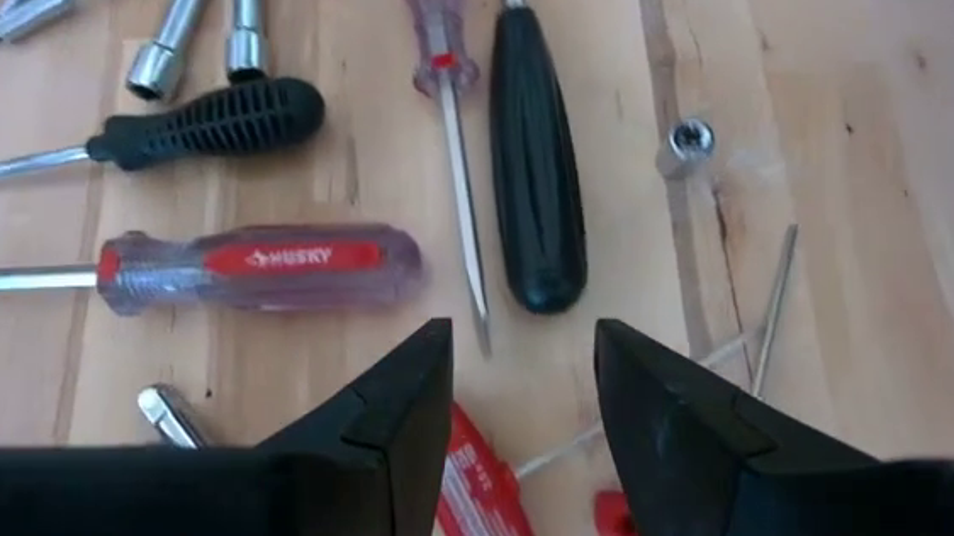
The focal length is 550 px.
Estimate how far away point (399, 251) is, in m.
0.18
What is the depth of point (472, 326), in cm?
19.4
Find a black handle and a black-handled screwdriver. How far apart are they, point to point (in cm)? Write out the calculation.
Black handle: at (537, 190), depth: about 17.8 cm
Black-handled screwdriver: at (258, 116), depth: about 19.4 cm
Gap across the image: about 10.1 cm
Depth gap = 19.4 - 17.8 = 1.6 cm
Total distance = sqrt(gap across the image^2 + depth gap^2) = sqrt(10.1^2 + 1.6^2) = 10.2 cm
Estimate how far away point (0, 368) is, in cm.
20.3
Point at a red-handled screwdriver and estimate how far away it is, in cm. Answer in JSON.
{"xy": [258, 267], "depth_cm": 17.7}
